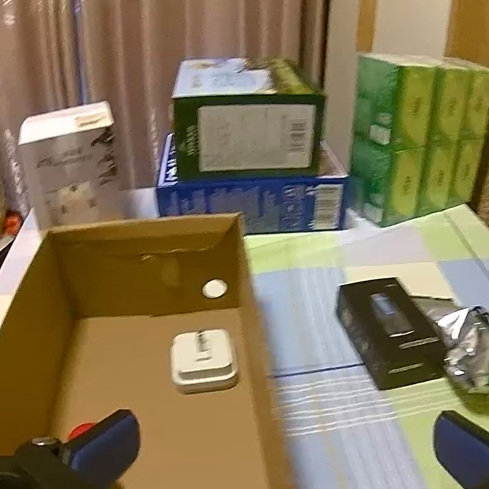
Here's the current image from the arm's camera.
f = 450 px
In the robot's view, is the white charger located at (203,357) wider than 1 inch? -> Yes
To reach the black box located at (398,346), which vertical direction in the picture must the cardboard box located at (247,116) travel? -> Down
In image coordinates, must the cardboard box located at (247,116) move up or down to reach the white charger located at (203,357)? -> Down
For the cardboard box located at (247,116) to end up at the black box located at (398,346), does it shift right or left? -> Right
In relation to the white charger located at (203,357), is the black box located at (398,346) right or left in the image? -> Right
